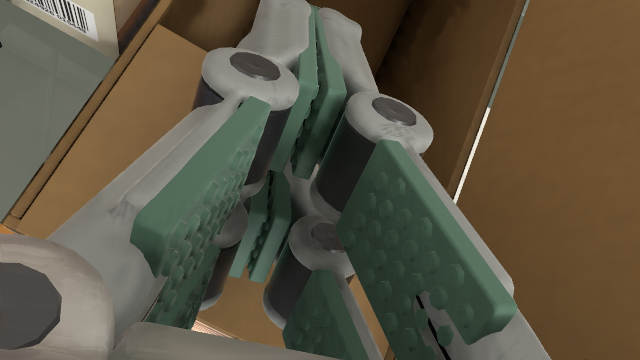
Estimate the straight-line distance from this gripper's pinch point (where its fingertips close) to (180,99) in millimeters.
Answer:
40

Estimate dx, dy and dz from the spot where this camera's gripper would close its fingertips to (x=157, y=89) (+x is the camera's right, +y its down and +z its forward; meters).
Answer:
(-0.037, -0.012, 0.023)

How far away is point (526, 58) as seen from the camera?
185 mm

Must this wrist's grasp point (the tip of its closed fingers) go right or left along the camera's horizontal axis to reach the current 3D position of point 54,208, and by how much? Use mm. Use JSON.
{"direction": "left", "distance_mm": 59}

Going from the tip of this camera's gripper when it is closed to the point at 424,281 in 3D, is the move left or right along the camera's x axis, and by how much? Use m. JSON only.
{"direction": "right", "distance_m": 0.023}

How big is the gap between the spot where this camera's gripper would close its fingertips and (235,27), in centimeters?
21.9

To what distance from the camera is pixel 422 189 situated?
7.4 cm

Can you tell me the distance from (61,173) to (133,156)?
18mm

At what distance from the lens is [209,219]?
6.6cm

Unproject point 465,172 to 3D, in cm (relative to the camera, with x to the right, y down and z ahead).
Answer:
(13.7, -0.7, 49.4)

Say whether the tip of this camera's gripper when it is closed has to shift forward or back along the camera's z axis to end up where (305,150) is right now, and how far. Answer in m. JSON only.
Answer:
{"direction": "back", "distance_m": 0.030}

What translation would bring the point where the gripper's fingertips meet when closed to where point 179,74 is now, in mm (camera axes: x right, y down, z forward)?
(-32, -17, 26)

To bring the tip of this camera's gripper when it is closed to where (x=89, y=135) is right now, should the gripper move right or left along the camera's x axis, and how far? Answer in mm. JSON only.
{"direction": "left", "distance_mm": 53}

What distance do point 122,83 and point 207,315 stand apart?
69mm

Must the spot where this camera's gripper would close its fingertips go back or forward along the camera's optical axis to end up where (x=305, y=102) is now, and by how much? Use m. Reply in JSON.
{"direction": "back", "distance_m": 0.036}

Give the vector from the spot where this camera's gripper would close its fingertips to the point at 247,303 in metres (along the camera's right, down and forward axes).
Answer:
(-0.010, 0.048, 0.016)

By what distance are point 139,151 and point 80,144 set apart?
15mm

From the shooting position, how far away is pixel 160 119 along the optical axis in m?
0.149

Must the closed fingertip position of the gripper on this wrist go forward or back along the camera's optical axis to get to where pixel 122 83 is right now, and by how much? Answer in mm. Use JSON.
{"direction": "forward", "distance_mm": 21}

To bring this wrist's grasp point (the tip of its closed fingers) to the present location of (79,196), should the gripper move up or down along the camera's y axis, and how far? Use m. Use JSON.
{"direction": "down", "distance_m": 0.018}
